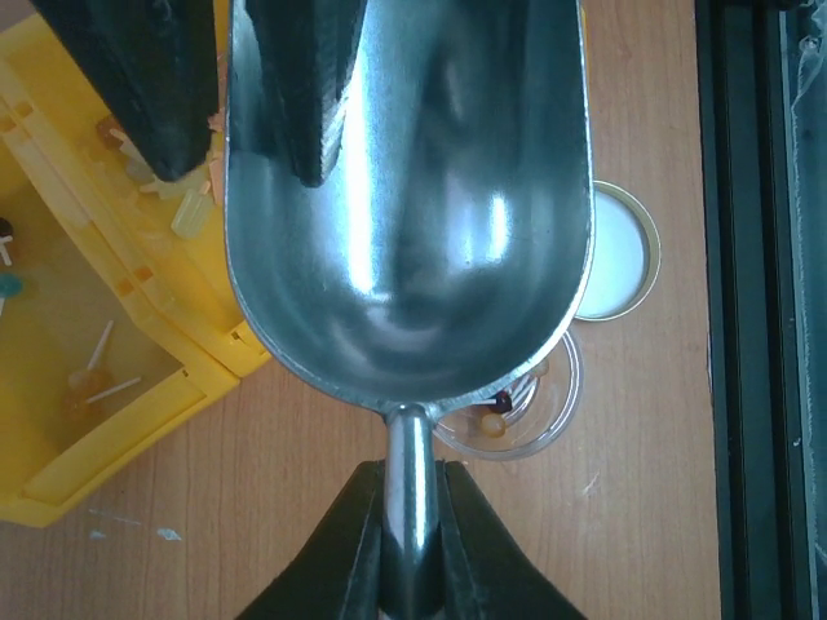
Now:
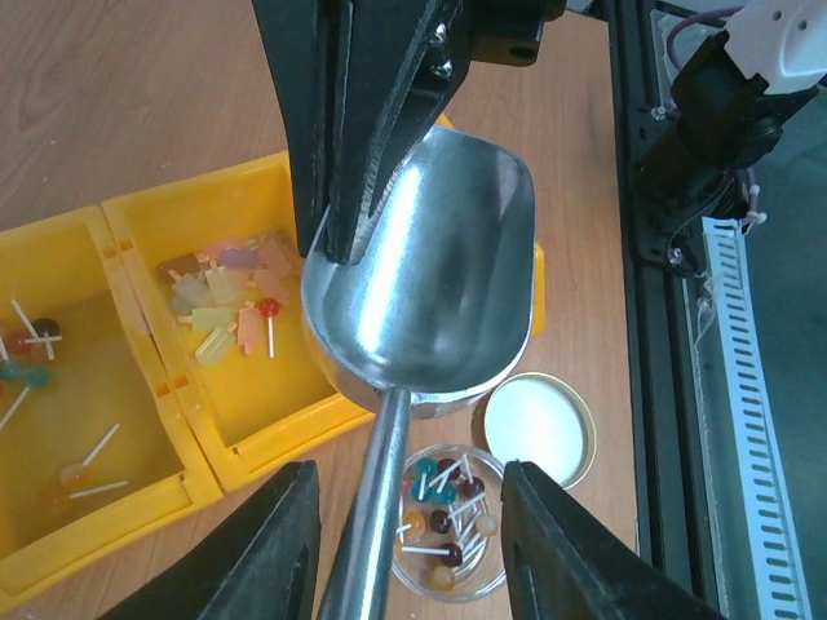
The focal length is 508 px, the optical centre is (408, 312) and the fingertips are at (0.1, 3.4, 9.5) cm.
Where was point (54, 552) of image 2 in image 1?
[89, 457]
